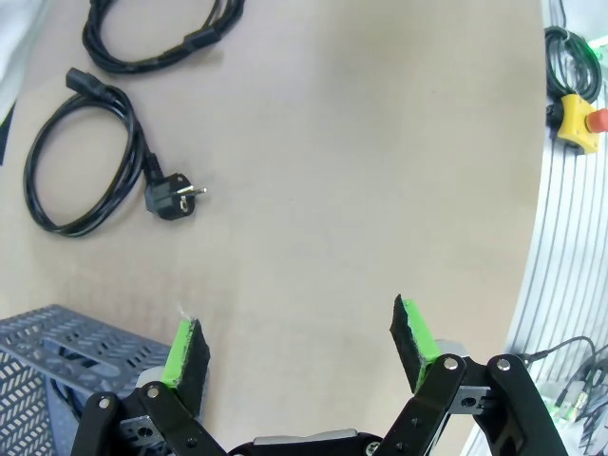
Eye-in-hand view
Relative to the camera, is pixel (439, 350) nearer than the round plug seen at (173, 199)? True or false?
True.
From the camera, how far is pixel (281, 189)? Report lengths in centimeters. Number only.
30.0
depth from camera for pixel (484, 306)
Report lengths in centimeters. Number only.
31.5
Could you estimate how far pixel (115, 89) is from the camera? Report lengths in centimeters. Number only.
27.6
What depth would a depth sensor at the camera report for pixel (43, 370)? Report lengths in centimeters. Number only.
17.9
